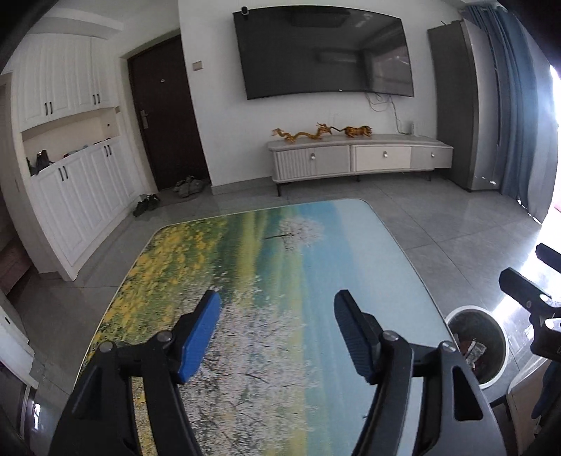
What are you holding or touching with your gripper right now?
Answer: My gripper is open and isn't holding or touching anything.
Farther one, pixel [201, 92] or pixel [180, 123]?
Answer: Pixel [180, 123], it's more distant.
what depth is the table at pixel [315, 245] at
(Unit: m)
Answer: I'd say 0.39 m.
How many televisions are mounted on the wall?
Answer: Just one.
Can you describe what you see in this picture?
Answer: An open gripper is above a table with a printed cover of flowers and trees, in a living room with a wall-mounted TV, a low cabinet, white cupboards, a dark door and a bin on the tiled floor.
Which is farther out, pixel [281, 144] or pixel [131, 156]?
Answer: It's pixel [131, 156].
How far does the camera sit from pixel [274, 163] in m?
Answer: Somewhere near 1.56 m.
